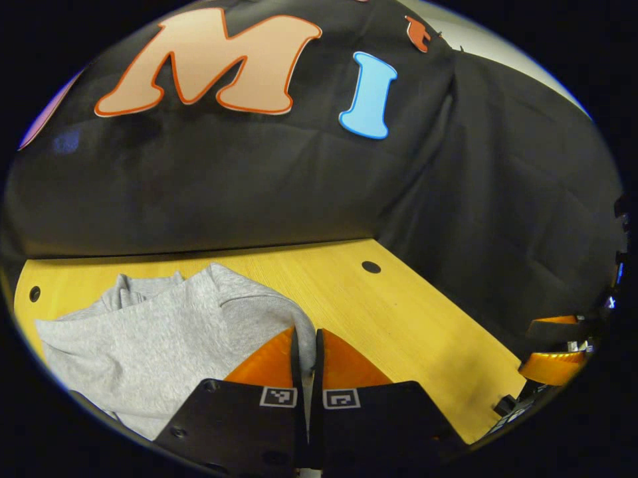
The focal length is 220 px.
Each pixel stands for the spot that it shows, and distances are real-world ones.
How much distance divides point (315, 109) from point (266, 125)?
105 mm

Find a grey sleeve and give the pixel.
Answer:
[260, 312]

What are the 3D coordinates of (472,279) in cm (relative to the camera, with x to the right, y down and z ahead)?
(48.9, 14.0, 53.8)

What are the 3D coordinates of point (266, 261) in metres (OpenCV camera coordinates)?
(-0.109, 0.054, 0.432)

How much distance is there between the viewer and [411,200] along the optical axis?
617mm

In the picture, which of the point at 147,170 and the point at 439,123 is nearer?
the point at 147,170

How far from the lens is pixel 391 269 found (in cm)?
53.5

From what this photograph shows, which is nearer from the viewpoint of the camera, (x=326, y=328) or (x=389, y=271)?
(x=326, y=328)

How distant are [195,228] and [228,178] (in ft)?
0.39

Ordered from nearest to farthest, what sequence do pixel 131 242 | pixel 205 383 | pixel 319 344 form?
1. pixel 205 383
2. pixel 319 344
3. pixel 131 242

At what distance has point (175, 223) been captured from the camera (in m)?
0.31

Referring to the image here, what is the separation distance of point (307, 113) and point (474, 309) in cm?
78.1

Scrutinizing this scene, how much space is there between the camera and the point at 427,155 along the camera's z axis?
21.16 inches

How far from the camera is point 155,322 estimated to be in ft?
0.64

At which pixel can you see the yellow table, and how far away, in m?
(393,312), 0.386 m

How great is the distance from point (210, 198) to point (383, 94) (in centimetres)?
45.2

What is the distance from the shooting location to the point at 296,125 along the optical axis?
0.34 metres

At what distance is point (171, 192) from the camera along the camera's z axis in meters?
0.28

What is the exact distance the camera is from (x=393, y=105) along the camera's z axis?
40.3 cm
